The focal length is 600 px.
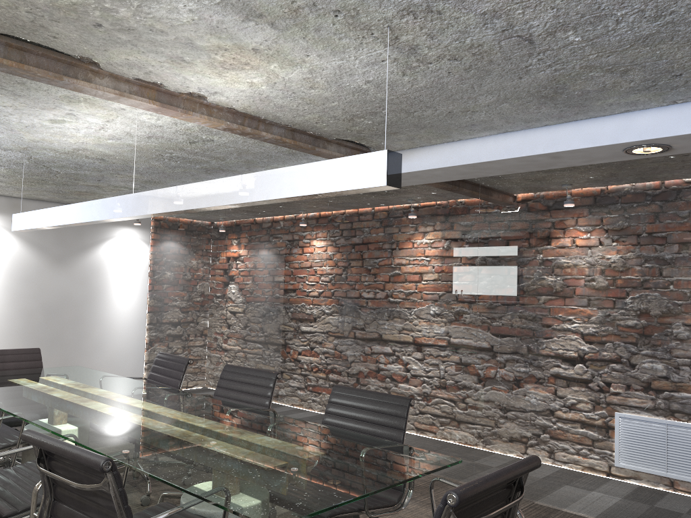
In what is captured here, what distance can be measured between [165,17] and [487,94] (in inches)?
52.5

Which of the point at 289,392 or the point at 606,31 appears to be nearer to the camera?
the point at 606,31

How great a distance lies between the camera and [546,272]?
385 centimetres

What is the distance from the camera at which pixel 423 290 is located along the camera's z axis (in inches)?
177

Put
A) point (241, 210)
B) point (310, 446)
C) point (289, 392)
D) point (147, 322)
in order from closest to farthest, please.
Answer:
1. point (310, 446)
2. point (289, 392)
3. point (241, 210)
4. point (147, 322)

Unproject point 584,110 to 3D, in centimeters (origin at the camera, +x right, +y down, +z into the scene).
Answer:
(108, -67, 271)

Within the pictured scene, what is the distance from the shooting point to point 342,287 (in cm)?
505

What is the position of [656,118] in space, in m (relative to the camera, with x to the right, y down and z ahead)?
(1.37, -0.62, 2.63)

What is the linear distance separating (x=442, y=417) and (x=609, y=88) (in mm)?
2667

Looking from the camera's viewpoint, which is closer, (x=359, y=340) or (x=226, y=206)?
(x=226, y=206)

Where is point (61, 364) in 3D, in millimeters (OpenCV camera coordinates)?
(-3040, 1131, 6410)

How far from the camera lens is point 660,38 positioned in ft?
6.38

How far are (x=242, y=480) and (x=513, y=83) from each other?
5.86 ft

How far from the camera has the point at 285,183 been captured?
2.15m

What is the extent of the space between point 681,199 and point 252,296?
379 centimetres

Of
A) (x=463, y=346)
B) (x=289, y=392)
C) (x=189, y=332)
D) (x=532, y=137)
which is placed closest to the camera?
(x=532, y=137)

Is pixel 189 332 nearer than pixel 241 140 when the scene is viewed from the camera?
No

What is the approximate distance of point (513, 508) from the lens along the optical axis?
1773 millimetres

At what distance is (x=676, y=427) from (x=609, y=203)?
1326 millimetres

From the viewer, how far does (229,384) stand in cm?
351

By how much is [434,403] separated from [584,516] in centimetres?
121

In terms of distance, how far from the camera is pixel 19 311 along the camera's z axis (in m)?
6.11

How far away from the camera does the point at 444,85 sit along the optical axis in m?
2.45
